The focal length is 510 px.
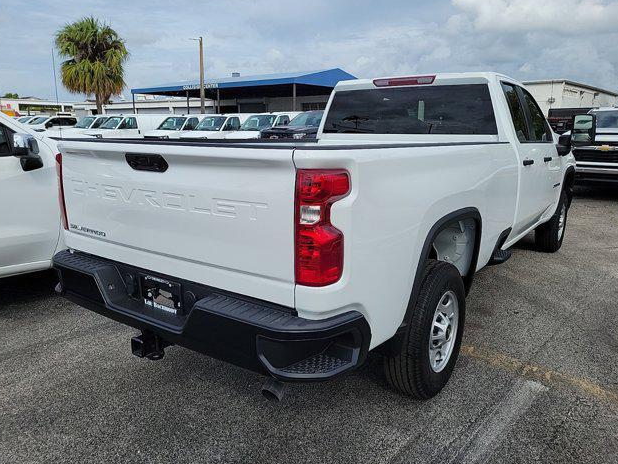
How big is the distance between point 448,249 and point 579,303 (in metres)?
1.94

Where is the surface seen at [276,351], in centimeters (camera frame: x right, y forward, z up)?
(-13, 208, -49)

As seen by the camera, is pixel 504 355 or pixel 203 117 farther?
pixel 203 117

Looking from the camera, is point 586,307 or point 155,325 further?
point 586,307

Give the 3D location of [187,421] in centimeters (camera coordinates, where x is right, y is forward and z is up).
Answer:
(-68, 283, -105)

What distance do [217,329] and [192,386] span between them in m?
1.14

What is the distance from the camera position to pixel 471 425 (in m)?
2.76

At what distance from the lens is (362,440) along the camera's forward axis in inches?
105

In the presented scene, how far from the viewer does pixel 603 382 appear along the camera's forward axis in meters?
3.22

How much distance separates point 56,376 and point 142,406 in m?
0.77

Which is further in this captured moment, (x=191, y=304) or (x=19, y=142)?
(x=19, y=142)

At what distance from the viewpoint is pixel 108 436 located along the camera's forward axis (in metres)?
2.69

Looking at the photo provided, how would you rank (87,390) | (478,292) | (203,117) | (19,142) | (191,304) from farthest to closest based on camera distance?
1. (203,117)
2. (478,292)
3. (19,142)
4. (87,390)
5. (191,304)

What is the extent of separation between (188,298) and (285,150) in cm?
94

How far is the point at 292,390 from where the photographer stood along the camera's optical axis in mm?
3159

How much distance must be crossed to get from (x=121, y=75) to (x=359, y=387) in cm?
3488

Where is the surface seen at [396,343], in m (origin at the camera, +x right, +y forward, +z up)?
(0.44, 2.60, -0.57)

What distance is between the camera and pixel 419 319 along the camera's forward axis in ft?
8.68

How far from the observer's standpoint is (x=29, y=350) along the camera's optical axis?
3.71 meters

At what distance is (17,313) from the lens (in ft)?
14.5

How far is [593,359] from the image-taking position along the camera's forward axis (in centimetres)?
353

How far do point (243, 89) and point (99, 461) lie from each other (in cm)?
3677

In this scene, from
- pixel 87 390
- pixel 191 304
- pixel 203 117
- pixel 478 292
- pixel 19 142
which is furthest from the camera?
pixel 203 117
